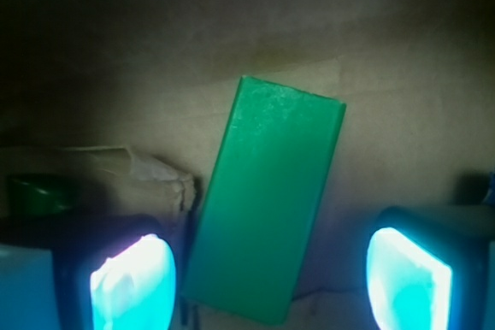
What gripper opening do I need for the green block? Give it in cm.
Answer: approx. 2.7 cm
